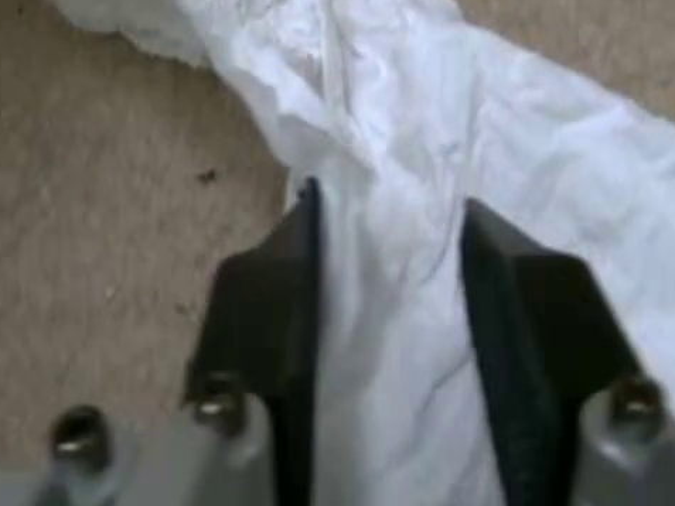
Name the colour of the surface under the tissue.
brown
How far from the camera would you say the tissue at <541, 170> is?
The camera sees the tissue at <541, 170> at a depth of 13.8 cm.
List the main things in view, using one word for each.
tissue, gripper, surface
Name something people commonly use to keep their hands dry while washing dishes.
rubber gloves
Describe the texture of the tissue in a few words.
crumpled and wrinkled
